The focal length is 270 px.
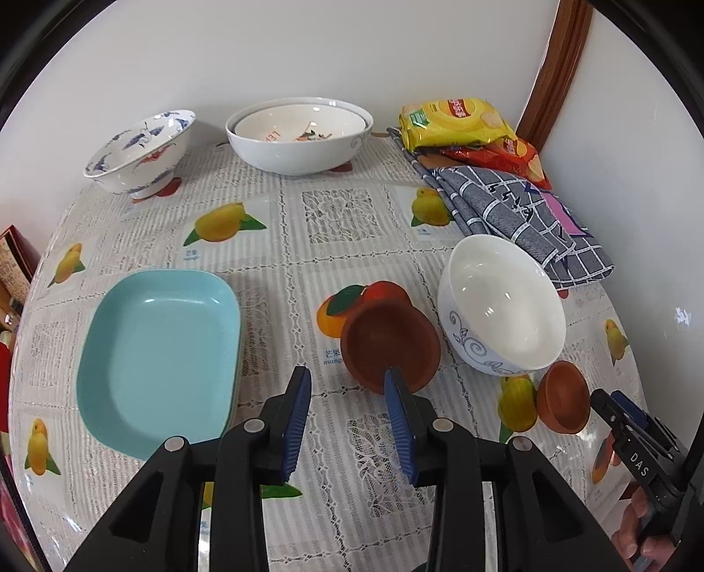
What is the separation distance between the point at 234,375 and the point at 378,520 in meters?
0.138

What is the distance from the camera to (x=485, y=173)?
0.994 ft

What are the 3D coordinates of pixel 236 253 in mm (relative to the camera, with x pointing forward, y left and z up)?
(242, 107, 51)

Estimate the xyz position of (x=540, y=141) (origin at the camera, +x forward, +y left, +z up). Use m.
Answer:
(0.424, -0.454, 0.389)

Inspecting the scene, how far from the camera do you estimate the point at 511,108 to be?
0.402 m

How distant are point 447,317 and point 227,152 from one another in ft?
1.279

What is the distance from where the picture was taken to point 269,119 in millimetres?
330

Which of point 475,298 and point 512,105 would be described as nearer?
point 475,298

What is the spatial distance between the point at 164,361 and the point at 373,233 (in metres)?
0.229

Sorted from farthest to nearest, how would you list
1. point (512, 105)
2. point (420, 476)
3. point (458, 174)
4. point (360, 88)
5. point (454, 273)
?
point (512, 105) → point (360, 88) → point (458, 174) → point (454, 273) → point (420, 476)

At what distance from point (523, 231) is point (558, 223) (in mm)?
157

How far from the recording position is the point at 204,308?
0.632 ft

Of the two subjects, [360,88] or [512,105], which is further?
[512,105]

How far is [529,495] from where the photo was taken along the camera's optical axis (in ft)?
0.144

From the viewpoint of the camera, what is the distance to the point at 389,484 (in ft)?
0.516

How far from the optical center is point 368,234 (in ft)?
0.892

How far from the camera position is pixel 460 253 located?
0.652 feet

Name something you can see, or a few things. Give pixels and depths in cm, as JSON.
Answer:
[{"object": "deep white bowl", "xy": [502, 303], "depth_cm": 22.5}, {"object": "large white bowl", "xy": [299, 133], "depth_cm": 35.4}, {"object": "turquoise square plate", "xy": [161, 352], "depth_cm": 17.4}, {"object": "table", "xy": [339, 247], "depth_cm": 25.8}, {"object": "blue-and-white footed bowl", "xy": [141, 152], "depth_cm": 28.5}, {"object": "larger clay bowl", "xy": [390, 339], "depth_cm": 19.7}]
